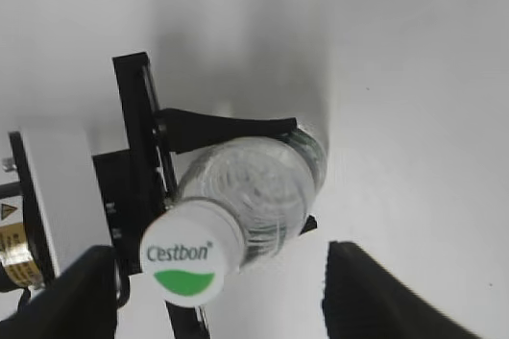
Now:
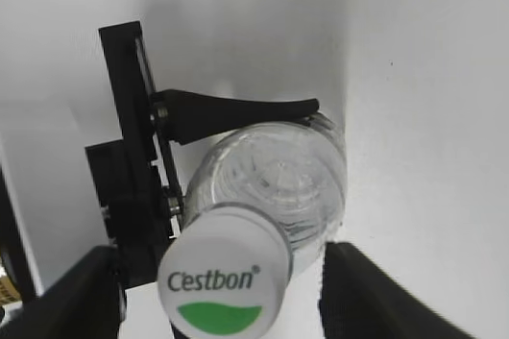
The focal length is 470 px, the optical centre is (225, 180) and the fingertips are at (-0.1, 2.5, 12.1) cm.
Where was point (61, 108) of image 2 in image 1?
[74, 122]
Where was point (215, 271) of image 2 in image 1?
[180, 245]
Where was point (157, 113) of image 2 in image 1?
[157, 128]
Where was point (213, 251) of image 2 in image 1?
[179, 230]
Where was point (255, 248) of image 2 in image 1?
[209, 228]
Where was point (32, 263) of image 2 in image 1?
[52, 250]
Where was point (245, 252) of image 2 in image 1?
[202, 231]
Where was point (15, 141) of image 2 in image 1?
[40, 148]
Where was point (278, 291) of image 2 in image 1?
[228, 262]
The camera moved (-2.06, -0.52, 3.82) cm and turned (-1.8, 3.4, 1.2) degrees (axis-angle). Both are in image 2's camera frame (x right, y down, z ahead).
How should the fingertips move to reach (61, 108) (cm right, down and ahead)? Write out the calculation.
In image 1: (74, 122)
Lens distortion: small, but there's too little parallax to triangulate reliably
Depth ≈ 13.7 cm
Right of the camera = (x - centre x) · depth / focal length = (61 - 225) · 13.7 / 470 = -4.8 cm
Down from the camera = (y - centre y) · depth / focal length = (108 - 180) · 13.7 / 470 = -2.1 cm
From the fingertips = (right, down, depth) - fingertips = (-4.8, -2.1, 13.7) - (-0.1, 2.5, 12.1) = (-4.7, -4.6, 1.6) cm
Between the fingers? no
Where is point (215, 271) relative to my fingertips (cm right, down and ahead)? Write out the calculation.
In image 1: (180, 245)
Lens distortion: small
Without the rotation = (180, 245) rotated by (1.8, -3.4, -1.2) degrees = (153, 232)
Disparity in x = 153 - 215 = -62 px
Pixels from centre = 153 - 225 = -72 px
Depth = (focal length · move right - pixels from centre · move ahead) / disparity = (470 · (-2.06) - (-72) · 3.82) / (-62) = (-968.2 - (-275.04)) / (-62) = -693.16 / (-62) = 11.2 cm
Right of the camera = (x - centre x) · depth / focal length = (215 - 225) · 11.2 / 470 = -0.2 cm
Down from the camera = (y - centre y) · depth / focal length = (271 - 180) · 11.2 / 470 = 2.2 cm
From the fingertips = (right, down, depth) - fingertips = (-0.2, 2.2, 11.2) - (-0.1, 2.5, 12.1) = (-0.1, -0.3, -0.9) cm
Between the fingers? yes
